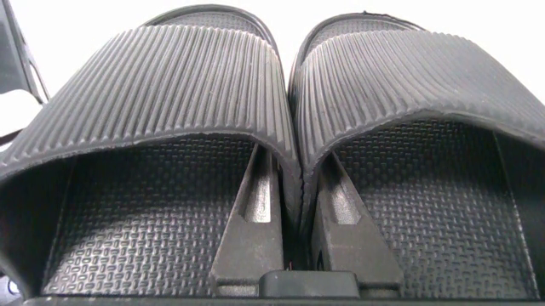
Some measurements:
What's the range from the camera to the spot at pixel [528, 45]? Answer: 37.1 cm
